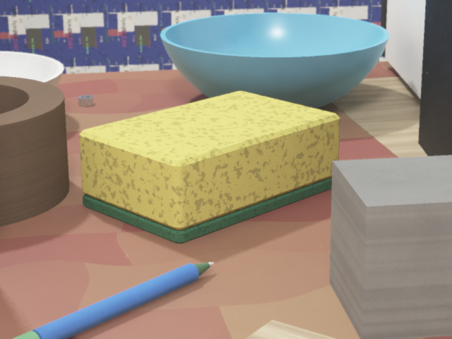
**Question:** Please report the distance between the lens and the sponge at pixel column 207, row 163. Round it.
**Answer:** around 0.47 metres

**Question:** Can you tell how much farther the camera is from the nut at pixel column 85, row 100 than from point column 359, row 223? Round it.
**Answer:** around 0.32 metres

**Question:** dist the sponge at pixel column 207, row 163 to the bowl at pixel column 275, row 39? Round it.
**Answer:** around 0.30 metres

